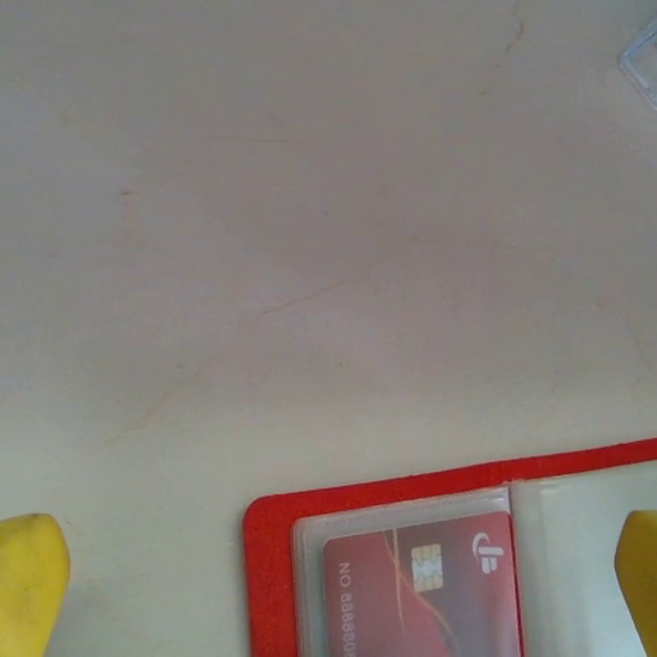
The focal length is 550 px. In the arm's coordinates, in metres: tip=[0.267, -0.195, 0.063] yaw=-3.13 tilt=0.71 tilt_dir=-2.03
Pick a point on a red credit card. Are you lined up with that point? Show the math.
Red credit card: pixel (421, 597)
Going straight down, the gripper lands at: (275, 510)
Gap right in the picture: about 0.036 m
Gap up in the picture: about -0.023 m
Picture right, in the arm's axes = (cos(yaw), sin(yaw)) = (cos(-3.13), sin(-3.13)) = (-1.000, -0.012)
Picture up, in the arm's axes = (-sin(yaw), cos(yaw)) = (0.012, -1.000)
Move = gap right * picture right + gap up * picture up = 0.036 * (-1.000, -0.012) + (-0.023) * (0.012, -1.000) = (-0.036, 0.023) m
Goal = tip + move = (0.267, -0.195) + (-0.036, 0.023) = (0.231, -0.172) m
Length of the move = sqrt((-0.036)^2 + 0.023^2) = 0.043 m
Lined up (within 0.02 m)? 0.043 >= 0.02, so no
